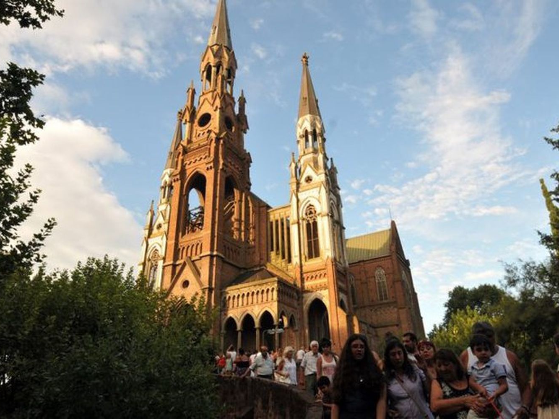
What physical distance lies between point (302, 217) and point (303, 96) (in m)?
14.9

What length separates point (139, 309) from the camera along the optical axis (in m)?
13.5

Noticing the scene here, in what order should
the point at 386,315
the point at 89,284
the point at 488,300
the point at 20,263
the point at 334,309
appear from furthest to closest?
the point at 488,300 → the point at 386,315 → the point at 334,309 → the point at 89,284 → the point at 20,263

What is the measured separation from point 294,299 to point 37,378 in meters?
21.5

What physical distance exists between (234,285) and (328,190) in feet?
37.0

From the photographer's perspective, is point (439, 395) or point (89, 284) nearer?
point (439, 395)

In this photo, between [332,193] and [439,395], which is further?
[332,193]

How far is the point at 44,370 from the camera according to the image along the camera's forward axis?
26.2 ft

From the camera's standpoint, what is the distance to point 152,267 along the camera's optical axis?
38.3 meters

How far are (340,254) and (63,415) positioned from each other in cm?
2625

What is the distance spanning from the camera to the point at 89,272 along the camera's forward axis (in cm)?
1510

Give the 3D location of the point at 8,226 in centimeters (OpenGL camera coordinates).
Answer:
(-539, -33, -792)

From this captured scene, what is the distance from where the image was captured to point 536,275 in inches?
859

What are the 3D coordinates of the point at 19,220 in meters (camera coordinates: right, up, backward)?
(-5.36, -0.22, -8.20)

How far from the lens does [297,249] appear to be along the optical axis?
1243 inches

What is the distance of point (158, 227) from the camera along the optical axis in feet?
134

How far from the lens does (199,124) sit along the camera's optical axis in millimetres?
38608

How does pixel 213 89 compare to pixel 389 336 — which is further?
pixel 213 89

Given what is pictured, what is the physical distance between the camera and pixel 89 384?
24.7ft

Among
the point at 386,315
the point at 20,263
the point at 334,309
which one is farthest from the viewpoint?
the point at 386,315

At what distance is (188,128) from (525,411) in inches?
1479

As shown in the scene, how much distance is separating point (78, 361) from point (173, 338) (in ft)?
10.5

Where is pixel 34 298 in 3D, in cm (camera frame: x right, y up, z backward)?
(-585, -214, -950)
